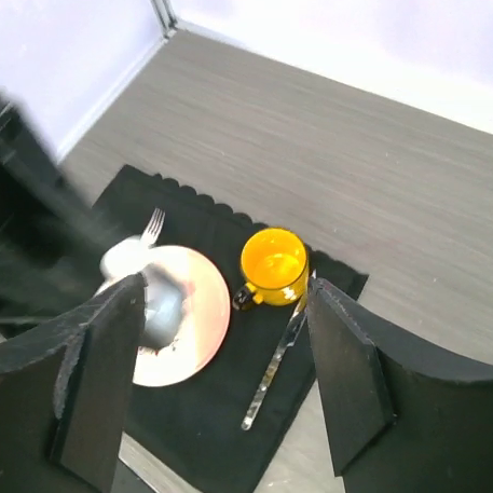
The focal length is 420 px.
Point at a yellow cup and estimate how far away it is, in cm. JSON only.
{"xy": [274, 261], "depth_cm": 62.0}
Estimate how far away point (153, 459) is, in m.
0.56
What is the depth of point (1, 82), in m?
0.73
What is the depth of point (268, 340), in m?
0.58
